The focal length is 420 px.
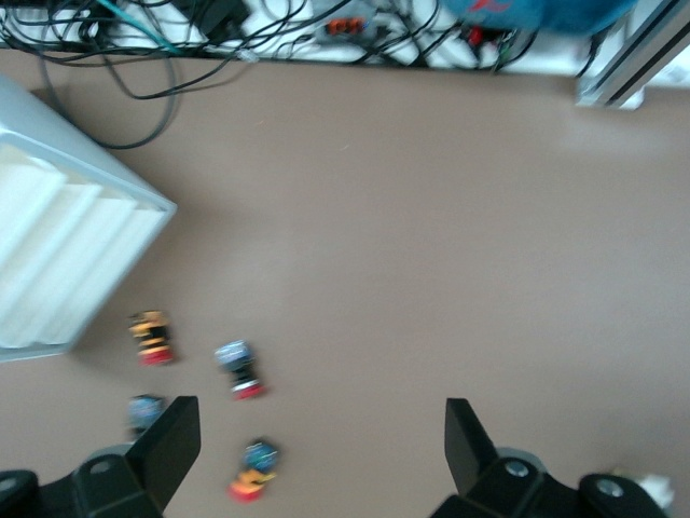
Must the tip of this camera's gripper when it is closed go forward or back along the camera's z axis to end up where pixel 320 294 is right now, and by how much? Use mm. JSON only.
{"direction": "forward", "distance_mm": 436}

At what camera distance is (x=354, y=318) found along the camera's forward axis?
0.592m

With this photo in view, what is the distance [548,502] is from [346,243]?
515 mm

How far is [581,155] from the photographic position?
1.895ft

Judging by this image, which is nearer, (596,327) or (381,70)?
(596,327)

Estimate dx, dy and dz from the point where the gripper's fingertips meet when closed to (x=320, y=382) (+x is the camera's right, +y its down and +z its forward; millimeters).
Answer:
(-29, 105, 424)

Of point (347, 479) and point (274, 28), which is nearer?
point (347, 479)

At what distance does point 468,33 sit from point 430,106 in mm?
122

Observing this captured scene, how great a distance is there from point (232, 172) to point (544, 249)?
1.531 ft

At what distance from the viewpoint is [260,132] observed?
2.087ft

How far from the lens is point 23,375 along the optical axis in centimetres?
64.2

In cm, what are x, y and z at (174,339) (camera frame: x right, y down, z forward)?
(-25.9, 11.3, 61.9)

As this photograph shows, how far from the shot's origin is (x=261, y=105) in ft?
2.100

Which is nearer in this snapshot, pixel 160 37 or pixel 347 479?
pixel 347 479

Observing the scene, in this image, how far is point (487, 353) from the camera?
0.566 m

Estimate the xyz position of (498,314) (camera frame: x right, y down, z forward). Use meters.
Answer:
(0.205, 0.069, 0.569)

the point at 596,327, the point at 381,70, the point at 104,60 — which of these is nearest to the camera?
the point at 596,327

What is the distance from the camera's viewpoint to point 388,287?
23.23 inches

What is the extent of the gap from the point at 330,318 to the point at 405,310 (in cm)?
10.7

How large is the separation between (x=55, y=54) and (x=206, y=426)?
65.4 centimetres

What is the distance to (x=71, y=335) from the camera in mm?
627

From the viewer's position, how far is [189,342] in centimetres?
61.6

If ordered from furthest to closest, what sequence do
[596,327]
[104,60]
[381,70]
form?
[104,60] → [381,70] → [596,327]

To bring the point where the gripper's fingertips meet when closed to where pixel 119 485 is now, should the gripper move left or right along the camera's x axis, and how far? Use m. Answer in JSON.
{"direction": "left", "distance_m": 0.044}

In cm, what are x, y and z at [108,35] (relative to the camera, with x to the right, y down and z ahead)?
(-39.0, -37.1, 67.3)

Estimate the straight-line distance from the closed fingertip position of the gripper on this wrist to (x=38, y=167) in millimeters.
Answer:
425

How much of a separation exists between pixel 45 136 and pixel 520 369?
0.626m
